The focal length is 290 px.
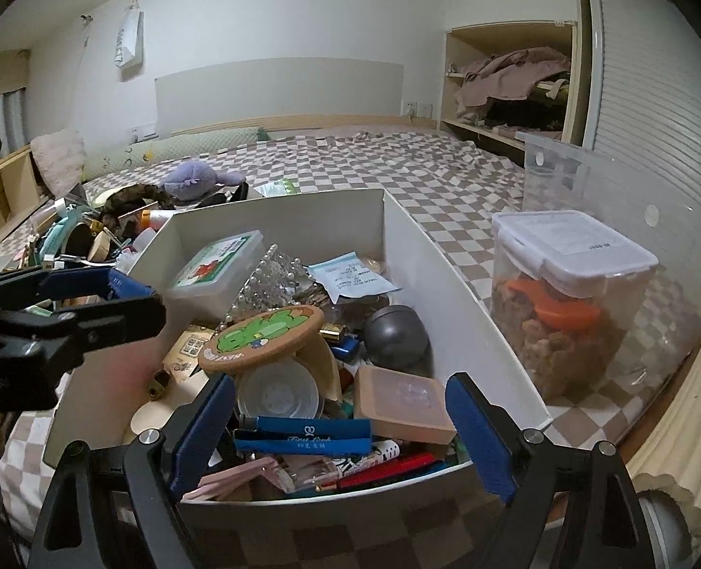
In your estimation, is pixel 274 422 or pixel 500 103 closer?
pixel 274 422

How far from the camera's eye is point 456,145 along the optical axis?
1.066m

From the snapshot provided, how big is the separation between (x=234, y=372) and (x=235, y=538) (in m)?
0.126

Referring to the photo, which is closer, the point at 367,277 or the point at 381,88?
the point at 367,277

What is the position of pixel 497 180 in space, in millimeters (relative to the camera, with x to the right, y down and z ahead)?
(434, -309, 755)

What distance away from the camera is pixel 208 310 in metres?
0.255

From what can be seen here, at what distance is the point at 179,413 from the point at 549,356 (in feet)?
0.809

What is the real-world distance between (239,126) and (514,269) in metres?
1.301

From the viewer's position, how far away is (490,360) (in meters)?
0.151

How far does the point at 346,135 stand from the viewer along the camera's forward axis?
44.22 inches

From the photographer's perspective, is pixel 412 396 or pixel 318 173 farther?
pixel 318 173

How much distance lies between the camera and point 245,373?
0.166 metres

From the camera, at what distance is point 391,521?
0.152m

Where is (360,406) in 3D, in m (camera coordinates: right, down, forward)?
(0.007, 0.077, 0.176)

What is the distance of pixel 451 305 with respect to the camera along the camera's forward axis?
0.654 feet

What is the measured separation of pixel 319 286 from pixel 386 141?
0.992 m

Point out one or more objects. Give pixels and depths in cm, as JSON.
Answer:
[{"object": "white cardboard box", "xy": [434, 273], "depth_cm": 22.3}, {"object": "flat blue case", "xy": [303, 435], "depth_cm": 14.9}]

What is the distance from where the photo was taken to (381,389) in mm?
196
